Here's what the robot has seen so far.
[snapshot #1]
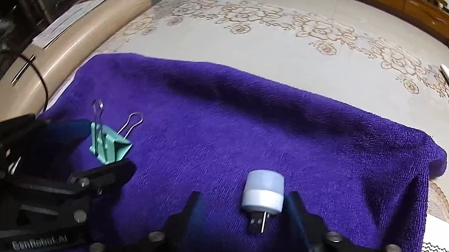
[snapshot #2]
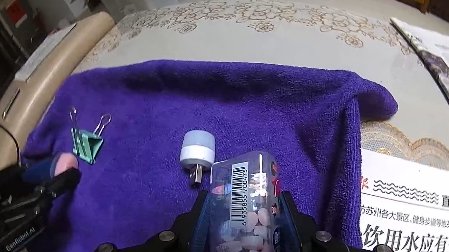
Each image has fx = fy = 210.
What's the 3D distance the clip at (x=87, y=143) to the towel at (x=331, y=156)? Approximately 20.3 cm
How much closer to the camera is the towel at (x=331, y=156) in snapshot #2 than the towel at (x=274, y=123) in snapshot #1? 2.5 cm
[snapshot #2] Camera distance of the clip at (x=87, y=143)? Approximately 15.3 cm
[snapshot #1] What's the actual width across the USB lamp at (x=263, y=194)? Approximately 2.3 cm
